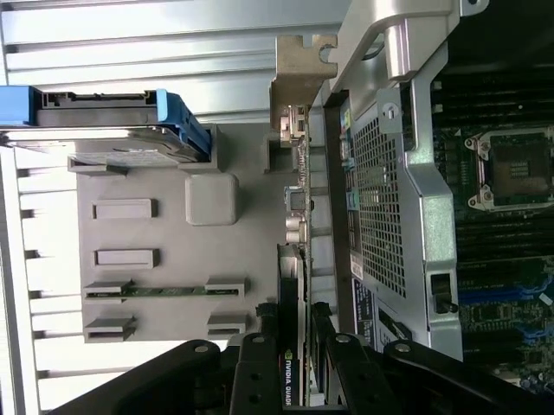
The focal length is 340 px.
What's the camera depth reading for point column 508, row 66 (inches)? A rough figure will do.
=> 12 inches
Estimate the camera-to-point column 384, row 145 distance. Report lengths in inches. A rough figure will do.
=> 8 inches
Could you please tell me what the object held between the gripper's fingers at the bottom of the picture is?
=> An NVIDIA Quadro graphics card
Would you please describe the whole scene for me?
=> A black gripper is holding a graphics card above a work area with computer parts. On the left, a gray fixture board with several holders carries a drive with blue ends and a thin green circuit board. On the right is an open computer with a metal bracket, a perforated panel and a visible processor socket.
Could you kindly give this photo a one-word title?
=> Hardware
